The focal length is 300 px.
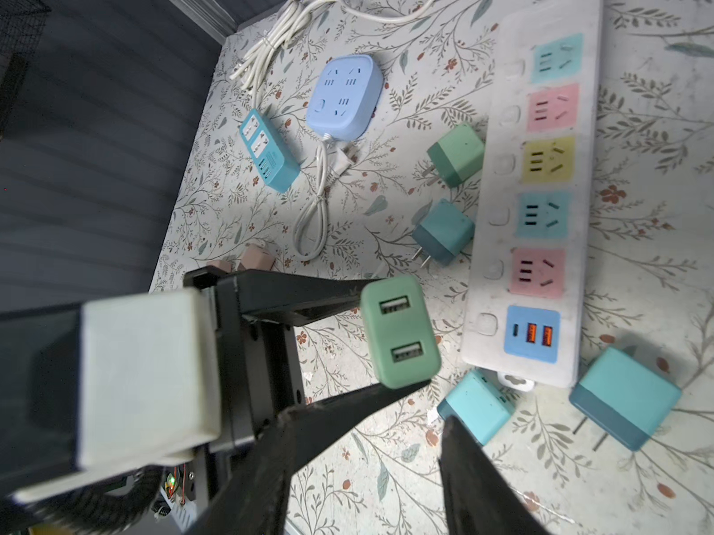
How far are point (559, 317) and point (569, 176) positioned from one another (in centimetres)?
9.9

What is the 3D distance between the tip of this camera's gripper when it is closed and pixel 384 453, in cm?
23.4

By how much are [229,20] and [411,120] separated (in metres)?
0.646

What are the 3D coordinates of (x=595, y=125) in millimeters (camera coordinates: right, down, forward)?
(197, -110, 239)

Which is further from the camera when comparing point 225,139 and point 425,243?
point 225,139

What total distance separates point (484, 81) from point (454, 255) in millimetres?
178

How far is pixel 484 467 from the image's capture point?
0.231 ft

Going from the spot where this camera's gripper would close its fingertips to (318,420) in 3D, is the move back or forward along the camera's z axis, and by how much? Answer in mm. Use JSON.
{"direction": "forward", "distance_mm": 31}

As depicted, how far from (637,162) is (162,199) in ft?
2.684

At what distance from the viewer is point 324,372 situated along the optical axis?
35.7cm

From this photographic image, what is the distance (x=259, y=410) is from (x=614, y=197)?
27.9 centimetres

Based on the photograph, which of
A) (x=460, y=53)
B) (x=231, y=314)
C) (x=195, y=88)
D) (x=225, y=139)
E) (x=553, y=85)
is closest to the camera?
(x=231, y=314)

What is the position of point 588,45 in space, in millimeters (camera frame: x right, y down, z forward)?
(182, -163, 225)

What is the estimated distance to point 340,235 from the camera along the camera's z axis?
1.253ft

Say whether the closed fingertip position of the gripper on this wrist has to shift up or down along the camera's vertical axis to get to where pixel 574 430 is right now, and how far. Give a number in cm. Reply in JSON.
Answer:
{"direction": "down", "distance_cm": 6.2}

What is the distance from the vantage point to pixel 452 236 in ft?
0.875

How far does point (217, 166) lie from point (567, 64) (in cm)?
58.6

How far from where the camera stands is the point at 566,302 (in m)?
0.205

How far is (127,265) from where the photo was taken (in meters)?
0.674

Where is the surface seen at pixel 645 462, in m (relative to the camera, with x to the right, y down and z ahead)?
(0.187, 0.118, 0.190)

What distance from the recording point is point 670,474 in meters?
0.183

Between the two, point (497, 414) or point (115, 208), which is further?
point (115, 208)

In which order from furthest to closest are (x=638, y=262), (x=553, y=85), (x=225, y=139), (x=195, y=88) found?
(x=195, y=88)
(x=225, y=139)
(x=553, y=85)
(x=638, y=262)

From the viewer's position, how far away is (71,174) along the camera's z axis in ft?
1.907

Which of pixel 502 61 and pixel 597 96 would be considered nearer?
pixel 597 96

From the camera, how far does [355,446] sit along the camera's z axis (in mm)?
315

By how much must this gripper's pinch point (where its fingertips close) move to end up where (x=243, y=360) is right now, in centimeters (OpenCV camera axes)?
(-5.0, -1.1, 3.6)
